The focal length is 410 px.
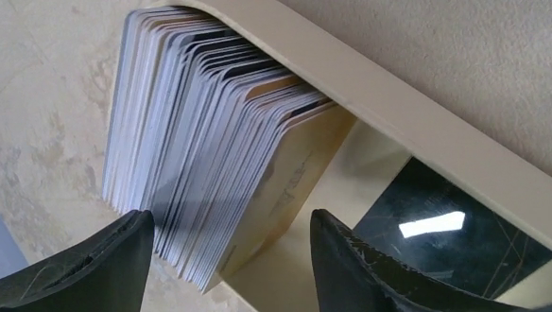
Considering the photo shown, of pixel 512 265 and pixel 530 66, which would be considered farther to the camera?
pixel 512 265

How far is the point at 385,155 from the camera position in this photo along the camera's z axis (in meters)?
0.15

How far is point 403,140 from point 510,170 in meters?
0.04

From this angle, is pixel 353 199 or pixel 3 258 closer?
pixel 353 199

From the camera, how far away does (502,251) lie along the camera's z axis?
0.14 m

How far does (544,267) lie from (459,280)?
0.090ft

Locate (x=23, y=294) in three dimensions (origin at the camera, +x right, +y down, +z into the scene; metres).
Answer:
(-0.044, 0.024, 0.068)

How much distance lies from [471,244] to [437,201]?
1.9cm

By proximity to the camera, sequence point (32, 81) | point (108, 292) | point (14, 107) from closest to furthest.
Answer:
1. point (108, 292)
2. point (32, 81)
3. point (14, 107)

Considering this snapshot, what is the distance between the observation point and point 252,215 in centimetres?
13.6

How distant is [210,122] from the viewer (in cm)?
11.9

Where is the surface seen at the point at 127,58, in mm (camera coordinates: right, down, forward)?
(-47, -31, 124)

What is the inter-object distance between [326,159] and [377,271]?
7.2 centimetres

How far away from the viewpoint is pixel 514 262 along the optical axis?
14.1cm

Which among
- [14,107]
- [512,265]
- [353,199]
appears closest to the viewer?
[512,265]

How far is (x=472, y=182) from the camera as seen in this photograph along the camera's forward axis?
101mm

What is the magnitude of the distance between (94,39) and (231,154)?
145 mm

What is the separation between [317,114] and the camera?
0.12 metres

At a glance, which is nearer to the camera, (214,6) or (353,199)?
(214,6)

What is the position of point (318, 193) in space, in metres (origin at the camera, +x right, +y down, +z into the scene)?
(0.017, 0.016, 0.173)

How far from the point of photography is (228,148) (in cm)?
12.0

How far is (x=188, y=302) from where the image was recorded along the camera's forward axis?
27.3 centimetres

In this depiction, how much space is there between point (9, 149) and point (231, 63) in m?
0.30
